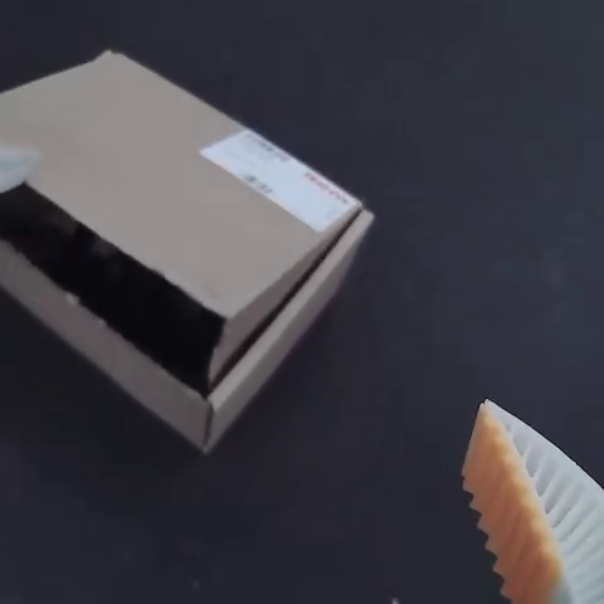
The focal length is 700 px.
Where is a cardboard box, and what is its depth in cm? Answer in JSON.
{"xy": [171, 242], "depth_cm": 28.9}
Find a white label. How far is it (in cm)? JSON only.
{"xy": [247, 156], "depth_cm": 33.7}
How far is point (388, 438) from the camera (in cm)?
38.2
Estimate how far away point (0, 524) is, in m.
0.372
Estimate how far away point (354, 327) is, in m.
0.404
